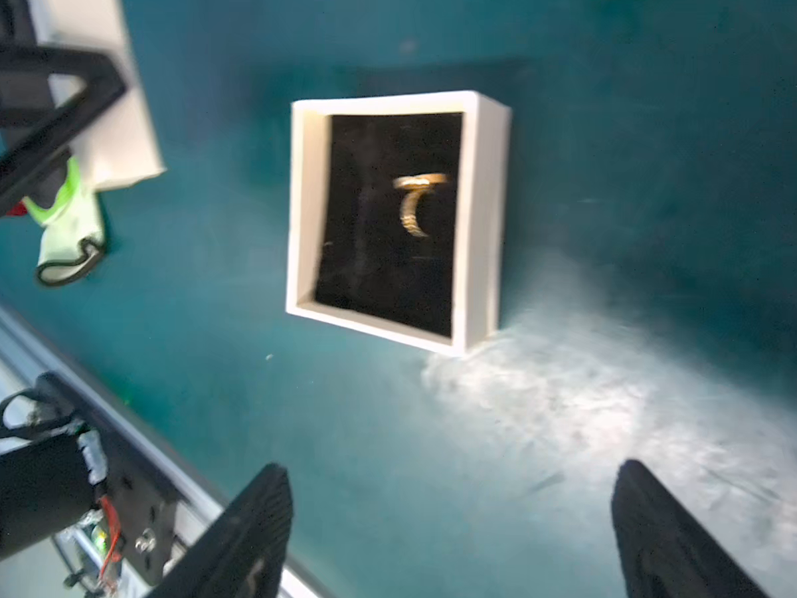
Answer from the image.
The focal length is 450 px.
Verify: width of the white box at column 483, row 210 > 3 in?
Yes
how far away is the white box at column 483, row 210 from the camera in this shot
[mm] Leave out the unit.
162
